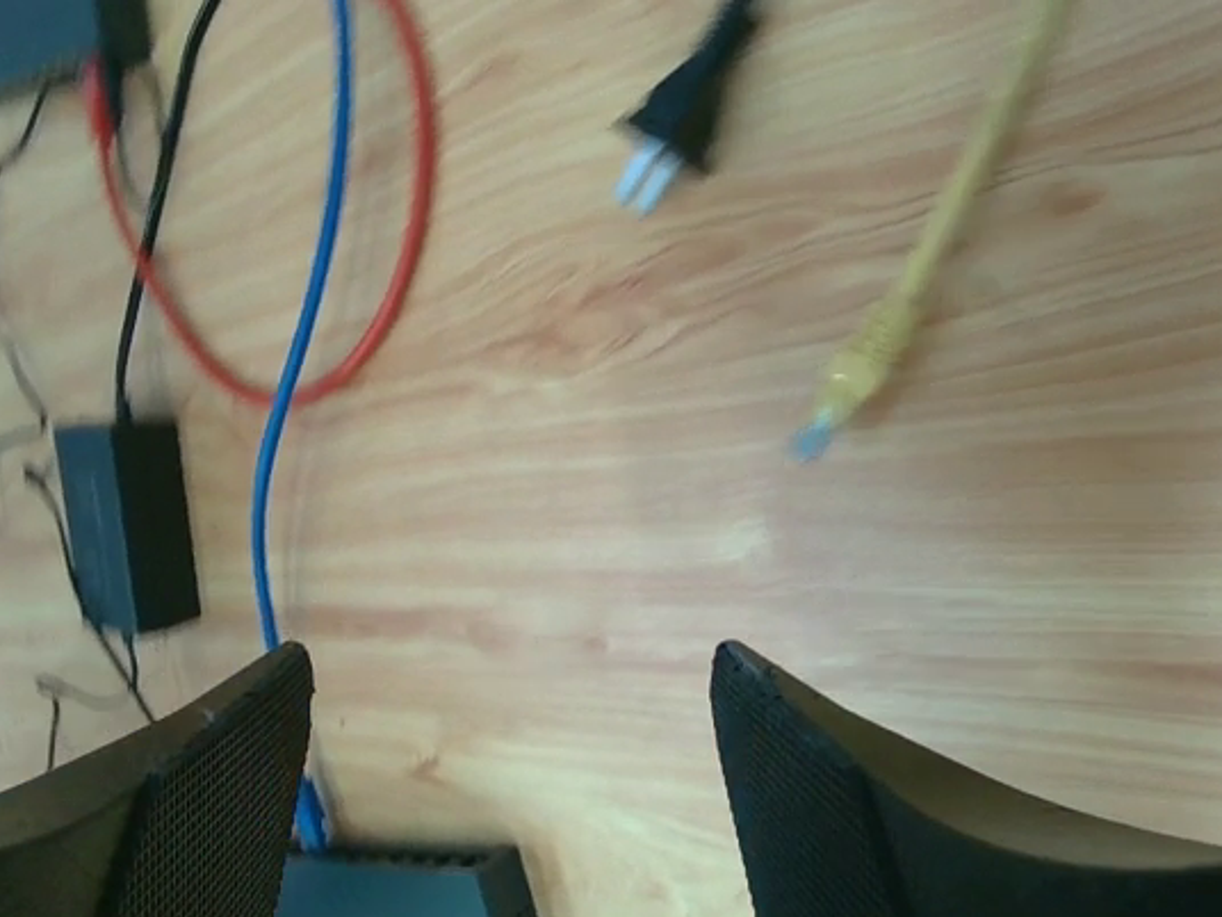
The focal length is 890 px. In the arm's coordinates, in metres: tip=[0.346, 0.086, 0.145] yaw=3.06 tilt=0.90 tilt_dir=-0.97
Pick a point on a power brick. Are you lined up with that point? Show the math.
Power brick: at (131, 525)
Going straight down, the gripper lands at: (803, 538)
Gap right in the picture: about -0.313 m
Gap up in the picture: about -0.028 m
Picture right, in the arm's axes = (cos(yaw), sin(yaw)) = (cos(3.06), sin(3.06)) = (-0.997, 0.082)
Picture up, in the arm's axes = (-sin(yaw), cos(yaw)) = (-0.082, -0.997)
Move = gap right * picture right + gap up * picture up = -0.313 * (-0.997, 0.082) + (-0.028) * (-0.082, -0.997) = (0.314, 0.002) m
Target = tip + move = (0.346, 0.086) + (0.314, 0.002) = (0.660, 0.088) m
Distance to move = sqrt(0.314^2 + 0.002^2) = 0.314 m
Lined up (within 0.02 m)? 0.314 >= 0.02, so no
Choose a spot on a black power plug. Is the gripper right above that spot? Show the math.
Black power plug: at (689, 103)
Going straight down, the gripper lands at: (803, 538)
Gap right in the picture: about -0.028 m
Gap up in the picture: about 0.114 m
Picture right, in the arm's axes = (cos(yaw), sin(yaw)) = (cos(3.06), sin(3.06)) = (-0.997, 0.082)
Picture up, in the arm's axes = (-sin(yaw), cos(yaw)) = (-0.082, -0.997)
Move = gap right * picture right + gap up * picture up = -0.028 * (-0.997, 0.082) + 0.114 * (-0.082, -0.997) = (0.019, -0.116) m
Target = tip + move = (0.346, 0.086) + (0.019, -0.116) = (0.365, -0.030) m
Distance to move = sqrt(0.019^2 + (-0.116)^2) = 0.118 m
Lined up (within 0.02 m)? 0.118 >= 0.02, so no
